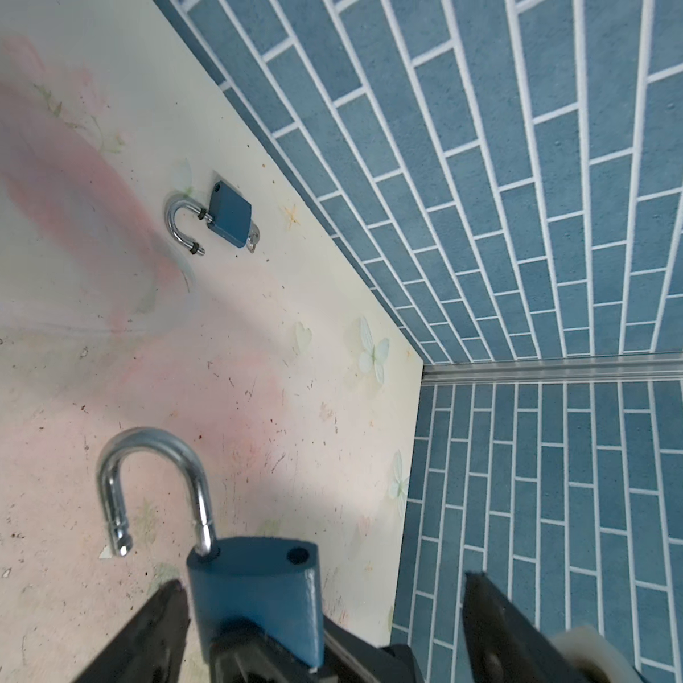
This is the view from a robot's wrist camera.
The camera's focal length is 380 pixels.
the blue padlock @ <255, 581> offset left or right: 17 mm to the left
